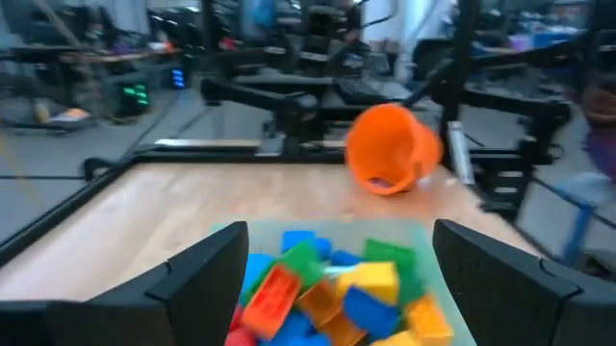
From the wrist cam's viewpoint, getting the tool on the yellow brick at pixel (426, 321) means going down.
Looking down the gripper's axis, the fingertips are behind the yellow brick at pixel (426, 321) by 136 mm.
With the gripper as reference, the yellow brick at pixel (426, 321) sits to the right.
